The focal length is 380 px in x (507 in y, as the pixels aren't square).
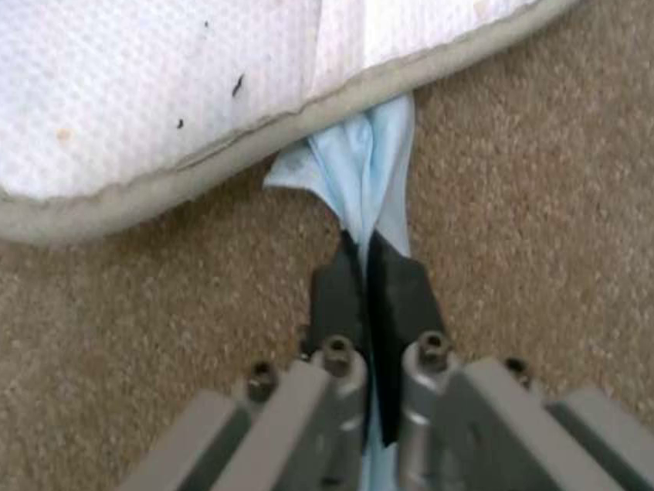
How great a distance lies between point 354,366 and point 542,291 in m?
0.104

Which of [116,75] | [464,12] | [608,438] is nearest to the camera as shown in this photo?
[608,438]

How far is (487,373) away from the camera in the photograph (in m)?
0.077

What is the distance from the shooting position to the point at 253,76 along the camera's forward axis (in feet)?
0.413

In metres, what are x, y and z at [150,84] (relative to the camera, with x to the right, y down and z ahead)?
(-0.055, -0.038, 0.119)

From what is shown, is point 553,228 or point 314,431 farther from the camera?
point 553,228

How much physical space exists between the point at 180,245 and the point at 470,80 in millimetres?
130

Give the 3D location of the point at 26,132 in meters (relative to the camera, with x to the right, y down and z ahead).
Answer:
(-0.090, -0.025, 0.113)

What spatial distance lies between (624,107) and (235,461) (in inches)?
7.74

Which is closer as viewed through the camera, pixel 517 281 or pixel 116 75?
pixel 116 75

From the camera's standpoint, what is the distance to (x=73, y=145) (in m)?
0.114

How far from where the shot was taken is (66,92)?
11.6cm

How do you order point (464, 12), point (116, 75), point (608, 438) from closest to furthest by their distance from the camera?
1. point (608, 438)
2. point (116, 75)
3. point (464, 12)

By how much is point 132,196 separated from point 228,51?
47 mm

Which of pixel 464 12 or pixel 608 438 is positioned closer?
pixel 608 438

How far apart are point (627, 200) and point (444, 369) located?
13.2 centimetres

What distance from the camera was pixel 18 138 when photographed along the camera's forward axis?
0.113m

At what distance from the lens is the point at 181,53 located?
0.401 feet

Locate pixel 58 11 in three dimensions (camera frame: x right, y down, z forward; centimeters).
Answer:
(-8.7, -5.7, 12.3)

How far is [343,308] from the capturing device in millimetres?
105

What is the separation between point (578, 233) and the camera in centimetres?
15.9

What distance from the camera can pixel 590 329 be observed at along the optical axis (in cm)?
15.3

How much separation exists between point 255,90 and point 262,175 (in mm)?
28
